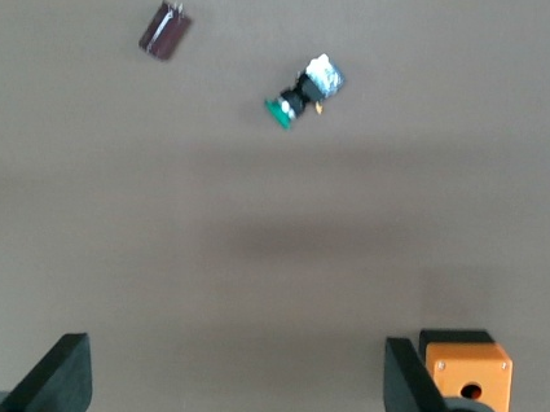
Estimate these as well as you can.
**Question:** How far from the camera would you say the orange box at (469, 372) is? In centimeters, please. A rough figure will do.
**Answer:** Approx. 50 cm

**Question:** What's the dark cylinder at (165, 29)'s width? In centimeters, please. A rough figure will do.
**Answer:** Approx. 3 cm

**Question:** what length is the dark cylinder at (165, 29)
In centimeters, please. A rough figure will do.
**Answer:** Approx. 6 cm

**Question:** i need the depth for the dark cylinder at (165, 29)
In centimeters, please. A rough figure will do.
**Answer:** Approx. 49 cm

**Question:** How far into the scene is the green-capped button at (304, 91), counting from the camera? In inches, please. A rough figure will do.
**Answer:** Approx. 19 in

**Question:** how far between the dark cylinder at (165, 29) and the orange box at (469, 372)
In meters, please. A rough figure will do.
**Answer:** Approx. 0.46 m

